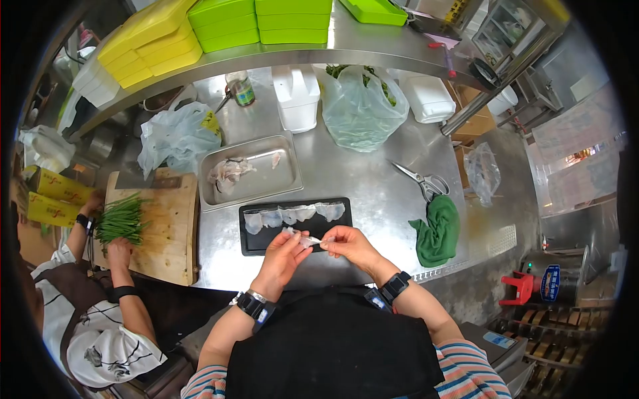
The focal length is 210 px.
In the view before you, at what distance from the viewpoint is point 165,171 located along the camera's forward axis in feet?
1.553

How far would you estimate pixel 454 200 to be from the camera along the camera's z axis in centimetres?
55.2

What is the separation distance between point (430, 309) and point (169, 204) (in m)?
0.682

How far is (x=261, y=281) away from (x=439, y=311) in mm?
344

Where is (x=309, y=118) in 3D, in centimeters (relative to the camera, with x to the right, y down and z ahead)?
(-3.2, -21.1, 51.5)

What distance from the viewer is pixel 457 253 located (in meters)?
0.512

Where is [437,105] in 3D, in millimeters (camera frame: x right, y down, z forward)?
(354, -282, 503)

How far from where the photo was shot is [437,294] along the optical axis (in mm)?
1232

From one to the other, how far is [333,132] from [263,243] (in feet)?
1.151

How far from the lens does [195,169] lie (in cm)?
47.0

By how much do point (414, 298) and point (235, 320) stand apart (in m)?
0.331

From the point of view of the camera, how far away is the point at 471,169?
3.130 ft

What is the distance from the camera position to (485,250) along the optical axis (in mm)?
1250

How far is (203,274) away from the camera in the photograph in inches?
18.31

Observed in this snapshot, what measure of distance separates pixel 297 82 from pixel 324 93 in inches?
6.51

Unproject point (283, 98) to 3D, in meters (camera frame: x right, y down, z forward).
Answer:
(-0.080, -0.209, 0.390)

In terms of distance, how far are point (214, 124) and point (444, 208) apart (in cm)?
70.5

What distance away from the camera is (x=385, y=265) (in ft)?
1.210
